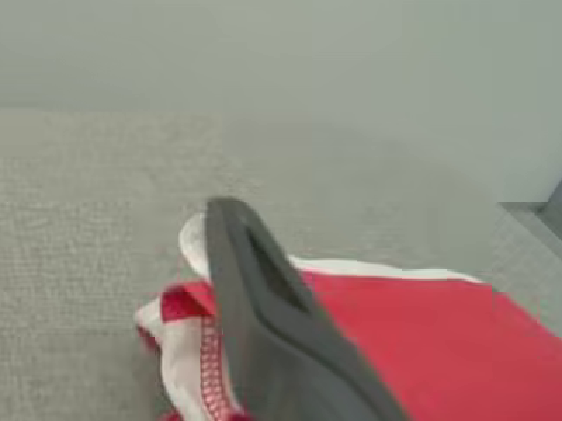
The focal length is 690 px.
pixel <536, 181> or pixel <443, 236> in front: pixel <443, 236>
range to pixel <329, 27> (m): 0.74
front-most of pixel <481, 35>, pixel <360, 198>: pixel <360, 198>
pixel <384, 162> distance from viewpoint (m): 0.45
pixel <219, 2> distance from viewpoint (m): 0.66
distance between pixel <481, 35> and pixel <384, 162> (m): 0.44
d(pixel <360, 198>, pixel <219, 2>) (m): 0.34
